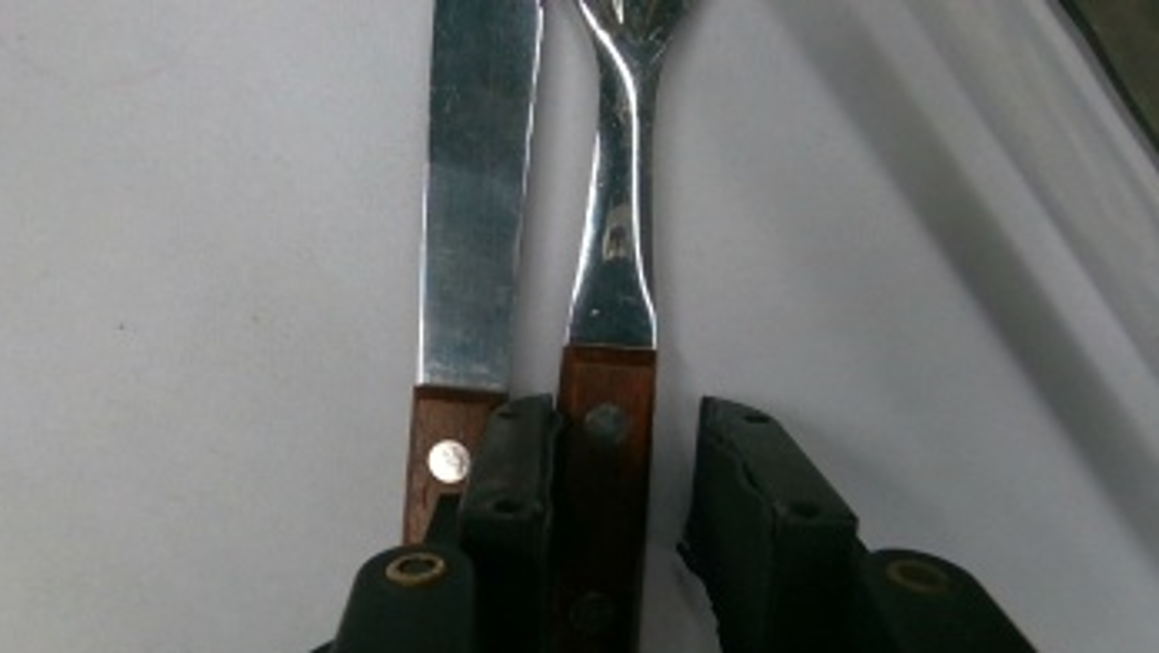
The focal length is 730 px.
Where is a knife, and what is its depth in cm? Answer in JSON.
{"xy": [487, 41], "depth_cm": 9.9}
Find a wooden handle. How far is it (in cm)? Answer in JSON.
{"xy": [607, 374], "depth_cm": 9.3}
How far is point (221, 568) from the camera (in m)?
0.111
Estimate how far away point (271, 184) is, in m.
0.103
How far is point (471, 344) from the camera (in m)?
0.103
